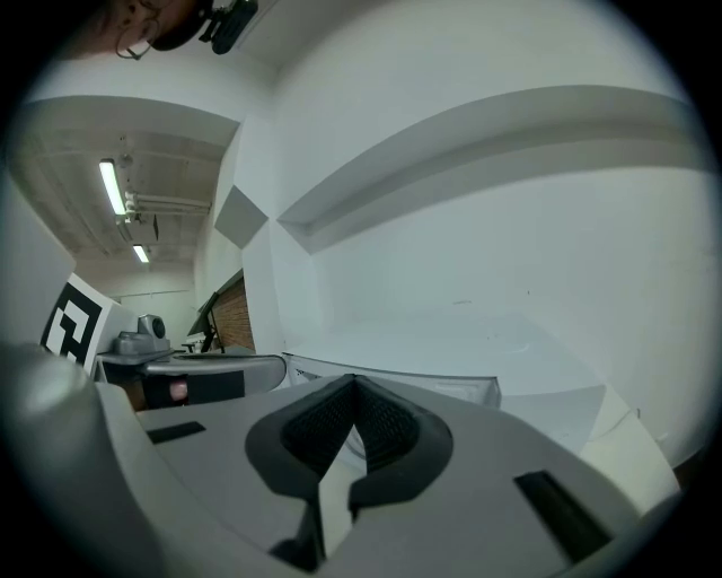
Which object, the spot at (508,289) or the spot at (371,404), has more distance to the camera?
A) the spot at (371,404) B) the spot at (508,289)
B
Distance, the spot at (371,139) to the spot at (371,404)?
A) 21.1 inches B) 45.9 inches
A
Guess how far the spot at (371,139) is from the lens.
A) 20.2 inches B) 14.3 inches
B
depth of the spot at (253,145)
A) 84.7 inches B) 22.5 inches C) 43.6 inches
B
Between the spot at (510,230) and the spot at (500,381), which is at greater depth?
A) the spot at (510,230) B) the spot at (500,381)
A
